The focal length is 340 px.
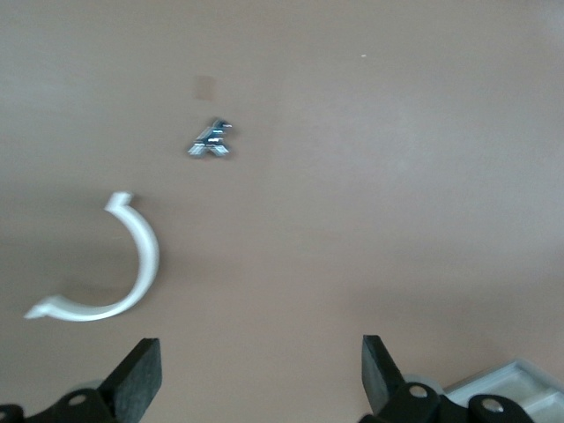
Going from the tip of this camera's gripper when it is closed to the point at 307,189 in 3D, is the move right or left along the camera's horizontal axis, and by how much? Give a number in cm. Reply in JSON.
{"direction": "right", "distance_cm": 4.1}

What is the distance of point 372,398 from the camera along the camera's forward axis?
5.13 inches

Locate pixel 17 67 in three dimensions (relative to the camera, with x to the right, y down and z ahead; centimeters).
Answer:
(-31.8, -17.6, 40.3)

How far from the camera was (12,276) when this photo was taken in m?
0.437

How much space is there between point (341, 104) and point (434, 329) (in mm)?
374

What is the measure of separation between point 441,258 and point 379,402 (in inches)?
17.61

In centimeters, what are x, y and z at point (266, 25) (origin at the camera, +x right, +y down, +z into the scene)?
(-2.3, -24.3, 43.6)

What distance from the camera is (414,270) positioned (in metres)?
0.517

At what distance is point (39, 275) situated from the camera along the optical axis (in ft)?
1.446

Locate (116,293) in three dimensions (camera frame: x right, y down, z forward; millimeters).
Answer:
(-227, 106, 458)

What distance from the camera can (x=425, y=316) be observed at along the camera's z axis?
1.740 feet

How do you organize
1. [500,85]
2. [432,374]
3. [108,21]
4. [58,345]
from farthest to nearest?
1. [432,374]
2. [500,85]
3. [58,345]
4. [108,21]

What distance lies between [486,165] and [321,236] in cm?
27.3

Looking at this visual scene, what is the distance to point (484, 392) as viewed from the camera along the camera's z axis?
53.0 cm

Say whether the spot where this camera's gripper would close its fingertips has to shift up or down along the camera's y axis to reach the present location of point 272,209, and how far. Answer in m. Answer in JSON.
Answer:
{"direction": "up", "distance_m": 0.071}

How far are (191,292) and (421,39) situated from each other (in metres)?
0.472

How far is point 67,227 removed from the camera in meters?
0.438

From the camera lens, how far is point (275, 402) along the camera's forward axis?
0.516m

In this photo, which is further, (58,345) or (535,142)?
(535,142)

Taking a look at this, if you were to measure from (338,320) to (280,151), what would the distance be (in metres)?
0.263

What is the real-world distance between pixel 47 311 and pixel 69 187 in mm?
164

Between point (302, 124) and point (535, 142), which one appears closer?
point (302, 124)

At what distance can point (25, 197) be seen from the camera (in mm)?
425

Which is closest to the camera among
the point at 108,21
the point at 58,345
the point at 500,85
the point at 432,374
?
the point at 108,21

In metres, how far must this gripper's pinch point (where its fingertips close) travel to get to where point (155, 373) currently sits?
0.049

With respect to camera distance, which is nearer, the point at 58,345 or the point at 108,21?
the point at 108,21

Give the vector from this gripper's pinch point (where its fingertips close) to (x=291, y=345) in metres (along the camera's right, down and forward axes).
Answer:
(0.020, 0.132, 0.342)
